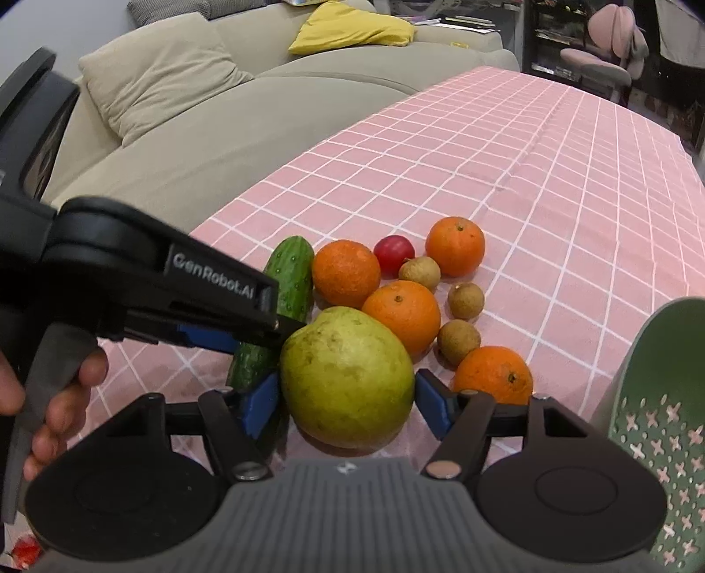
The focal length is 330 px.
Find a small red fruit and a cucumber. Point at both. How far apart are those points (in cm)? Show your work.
Small red fruit: pixel (392, 251), depth ≈ 23.1 cm
Cucumber: pixel (290, 261), depth ≈ 21.0 cm
Gap in the image plane ≈ 6.9 cm
Depth gap = 23.1 - 21.0 = 2.1 cm
Total distance = √(gap in the image plane² + depth gap²) = √(6.9² + 2.1²) = 7.2 cm
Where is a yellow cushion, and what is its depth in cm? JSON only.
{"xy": [336, 24], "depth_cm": 92.9}
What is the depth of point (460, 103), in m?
0.485
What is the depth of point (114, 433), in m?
0.062
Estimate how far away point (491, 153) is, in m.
0.355
